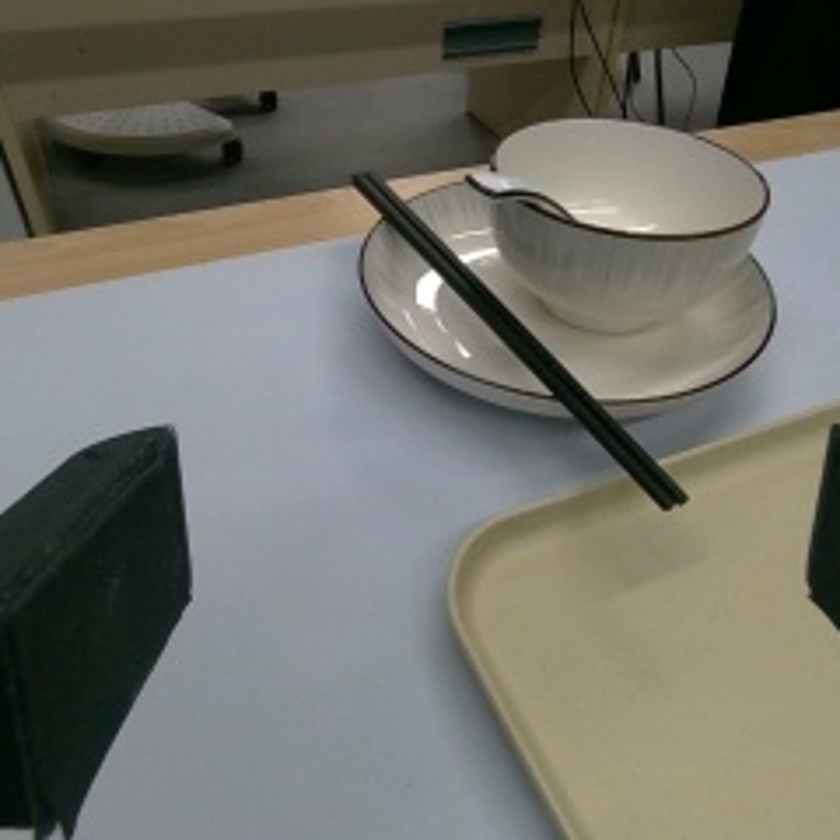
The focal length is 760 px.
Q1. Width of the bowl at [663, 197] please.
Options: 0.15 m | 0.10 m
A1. 0.10 m

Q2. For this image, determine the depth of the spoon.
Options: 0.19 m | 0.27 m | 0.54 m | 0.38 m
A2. 0.27 m

